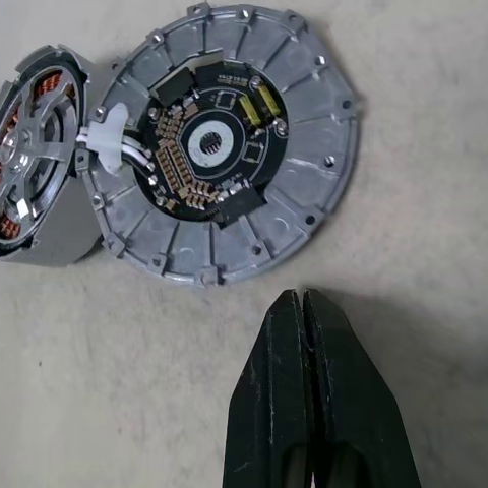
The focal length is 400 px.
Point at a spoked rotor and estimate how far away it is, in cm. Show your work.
Pixel: (25, 159)
Opposite edges: (2, 239), (59, 66)
Span in pixels = sqrt((59 - 2)^2 + (239 - 66)^2) = 182 px
Physical span: about 7.3 cm
Distance from the camera = focal length * physical span / span in pixels = 400 * 7.3 / 182 = 16.0 cm
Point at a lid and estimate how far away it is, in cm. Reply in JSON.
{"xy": [226, 141], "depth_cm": 12.3}
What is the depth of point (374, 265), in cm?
10.2
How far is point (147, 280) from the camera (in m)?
0.144
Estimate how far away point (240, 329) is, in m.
0.117
